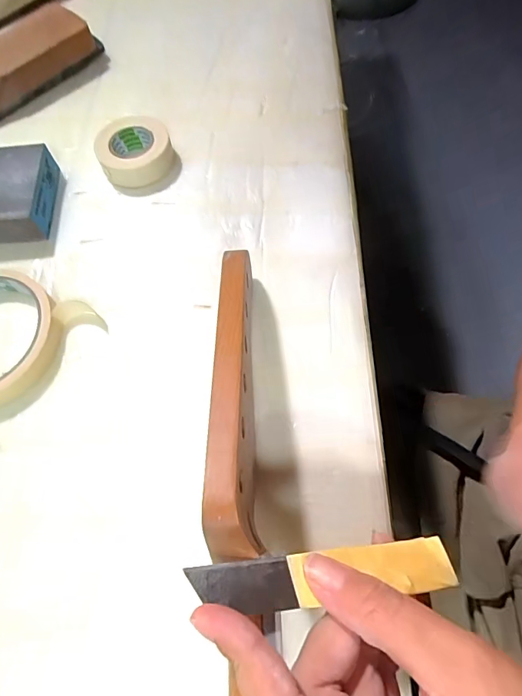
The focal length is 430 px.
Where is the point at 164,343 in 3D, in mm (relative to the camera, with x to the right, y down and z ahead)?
(-63, -3, 284)

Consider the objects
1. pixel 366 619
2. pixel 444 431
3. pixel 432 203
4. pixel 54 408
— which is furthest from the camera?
pixel 432 203

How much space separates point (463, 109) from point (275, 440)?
1.538 metres

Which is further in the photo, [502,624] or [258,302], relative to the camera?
[502,624]

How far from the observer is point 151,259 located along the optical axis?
0.308 meters

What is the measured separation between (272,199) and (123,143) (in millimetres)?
130

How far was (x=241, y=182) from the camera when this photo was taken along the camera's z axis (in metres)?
0.326

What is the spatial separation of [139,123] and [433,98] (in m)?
1.356

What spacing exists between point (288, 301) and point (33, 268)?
18.3 centimetres

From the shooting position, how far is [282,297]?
0.286 meters

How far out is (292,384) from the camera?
0.855ft

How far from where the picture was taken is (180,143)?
1.150 feet

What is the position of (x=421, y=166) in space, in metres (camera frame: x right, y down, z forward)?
(0.504, -0.569, 1.354)

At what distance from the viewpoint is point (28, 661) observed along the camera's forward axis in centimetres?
20.7

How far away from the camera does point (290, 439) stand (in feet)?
0.811

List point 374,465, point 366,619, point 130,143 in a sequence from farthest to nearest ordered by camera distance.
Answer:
point 130,143, point 374,465, point 366,619

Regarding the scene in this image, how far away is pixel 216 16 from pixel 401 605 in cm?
52.7

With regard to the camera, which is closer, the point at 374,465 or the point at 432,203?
the point at 374,465

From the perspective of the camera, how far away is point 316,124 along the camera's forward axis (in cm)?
35.3

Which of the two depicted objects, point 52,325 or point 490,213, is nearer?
point 52,325

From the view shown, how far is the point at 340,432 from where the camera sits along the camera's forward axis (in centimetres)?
24.8

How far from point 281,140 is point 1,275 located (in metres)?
0.229

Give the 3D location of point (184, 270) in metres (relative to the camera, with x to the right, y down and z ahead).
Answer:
(-0.053, -0.054, 0.301)
